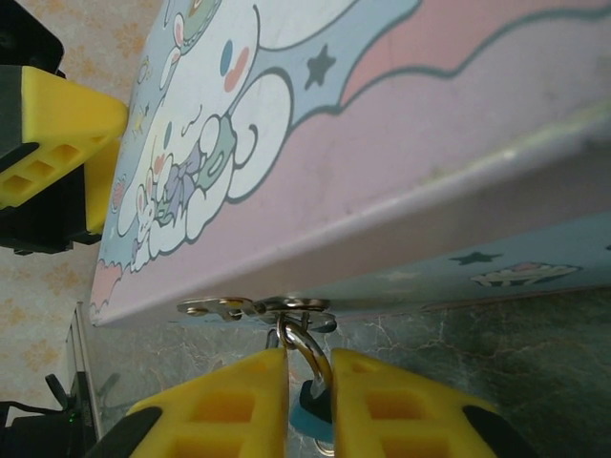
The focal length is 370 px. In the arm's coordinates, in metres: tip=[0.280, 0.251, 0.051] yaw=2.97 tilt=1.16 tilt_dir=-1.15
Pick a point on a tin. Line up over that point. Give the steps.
Tin: at (430, 142)
Going straight down, the gripper lands at: (310, 366)
Error right in the picture ≈ 0.063 m
Error up in the picture ≈ 0.015 m
Picture right, in the arm's axes = (cos(yaw), sin(yaw)) = (cos(2.97), sin(2.97)) = (-0.985, 0.171)
Picture up, in the arm's axes = (-sin(yaw), cos(yaw)) = (-0.171, -0.985)
Move = error right * picture right + error up * picture up = 0.063 * (-0.985, 0.171) + 0.015 * (-0.171, -0.985) = (-0.065, -0.004) m
New position = tip + move = (0.280, 0.251) + (-0.065, -0.004) = (0.215, 0.247) m
Distance to move = sqrt((-0.065)^2 + (-0.004)^2) = 0.065 m
Already lined up (within 0.02 m)? 0.065 >= 0.02, so no
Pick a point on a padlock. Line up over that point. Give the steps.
Padlock: at (306, 409)
Going straight down, the gripper lands at: (310, 366)
Error right in the picture ≈ -0.009 m
Error up in the picture ≈ -0.010 m
Picture right, in the arm's axes = (cos(yaw), sin(yaw)) = (cos(2.97), sin(2.97)) = (-0.985, 0.171)
Picture up, in the arm's axes = (-sin(yaw), cos(yaw)) = (-0.171, -0.985)
Move = error right * picture right + error up * picture up = -0.009 * (-0.985, 0.171) + (-0.010) * (-0.171, -0.985) = (0.011, 0.008) m
New position = tip + move = (0.280, 0.251) + (0.011, 0.008) = (0.291, 0.259) m
Distance to move = sqrt(0.011^2 + 0.008^2) = 0.014 m
Already lined up (within 0.02 m)? 0.014 < 0.02, so yes
